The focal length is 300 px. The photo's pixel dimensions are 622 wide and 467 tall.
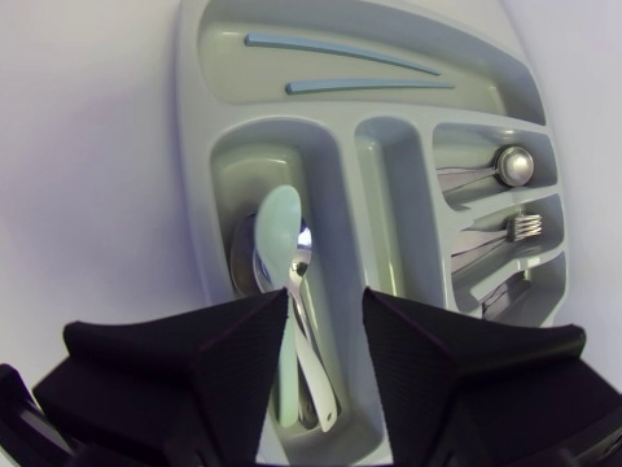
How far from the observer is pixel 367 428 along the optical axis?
0.15 metres

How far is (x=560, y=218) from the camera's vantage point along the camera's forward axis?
0.24 metres

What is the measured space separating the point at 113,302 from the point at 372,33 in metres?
0.23

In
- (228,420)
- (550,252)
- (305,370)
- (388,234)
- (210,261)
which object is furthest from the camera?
(550,252)

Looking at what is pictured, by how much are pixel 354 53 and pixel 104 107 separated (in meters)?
0.17

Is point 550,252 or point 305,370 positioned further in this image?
point 550,252

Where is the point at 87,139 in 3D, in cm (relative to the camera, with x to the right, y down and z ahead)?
(-11.3, -4.5, 11.1)

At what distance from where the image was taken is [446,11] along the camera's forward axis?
248mm

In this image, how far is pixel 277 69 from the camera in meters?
0.16

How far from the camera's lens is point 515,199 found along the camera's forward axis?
22.6 centimetres

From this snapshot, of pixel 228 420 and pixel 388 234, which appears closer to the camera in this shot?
pixel 228 420

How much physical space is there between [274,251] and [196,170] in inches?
1.84

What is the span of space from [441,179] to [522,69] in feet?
0.64

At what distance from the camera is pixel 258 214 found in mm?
123

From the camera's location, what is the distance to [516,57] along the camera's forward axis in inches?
8.33

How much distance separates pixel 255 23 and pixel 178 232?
129 mm

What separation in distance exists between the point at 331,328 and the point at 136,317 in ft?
0.34

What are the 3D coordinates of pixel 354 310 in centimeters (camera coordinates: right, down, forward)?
(2.1, 3.8, 14.0)

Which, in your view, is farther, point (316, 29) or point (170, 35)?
point (316, 29)

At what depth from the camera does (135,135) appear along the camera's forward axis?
0.12 m

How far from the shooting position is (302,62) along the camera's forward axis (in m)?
0.16

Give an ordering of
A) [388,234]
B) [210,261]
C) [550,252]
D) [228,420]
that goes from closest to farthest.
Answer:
[228,420] → [210,261] → [388,234] → [550,252]

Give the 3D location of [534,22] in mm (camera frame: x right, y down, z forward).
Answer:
(429, -406, 332)
